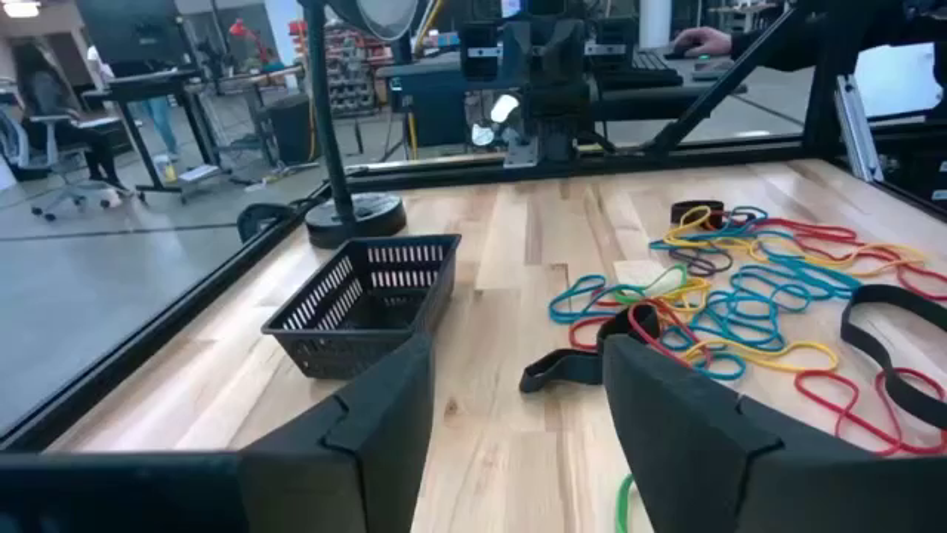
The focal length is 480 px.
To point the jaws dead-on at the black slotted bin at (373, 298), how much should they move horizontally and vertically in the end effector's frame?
4.6 inches left / 5.4 inches down
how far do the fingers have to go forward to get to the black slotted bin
13.8 inches
